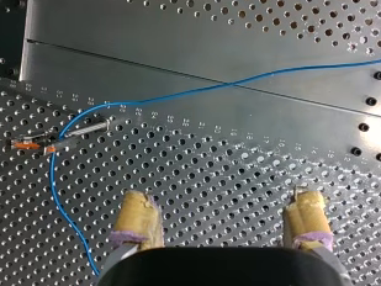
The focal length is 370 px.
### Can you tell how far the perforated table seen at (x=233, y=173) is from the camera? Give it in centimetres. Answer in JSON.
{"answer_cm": 45.7}

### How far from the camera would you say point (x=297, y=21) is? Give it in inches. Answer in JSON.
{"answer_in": 16.4}

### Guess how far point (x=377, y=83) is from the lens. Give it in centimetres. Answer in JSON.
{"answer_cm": 41.4}

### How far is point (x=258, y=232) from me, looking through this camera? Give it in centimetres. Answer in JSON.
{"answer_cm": 46.5}

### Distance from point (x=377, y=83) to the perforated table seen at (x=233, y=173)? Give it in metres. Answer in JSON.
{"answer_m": 0.197}

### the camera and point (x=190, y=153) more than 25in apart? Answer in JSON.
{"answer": false}

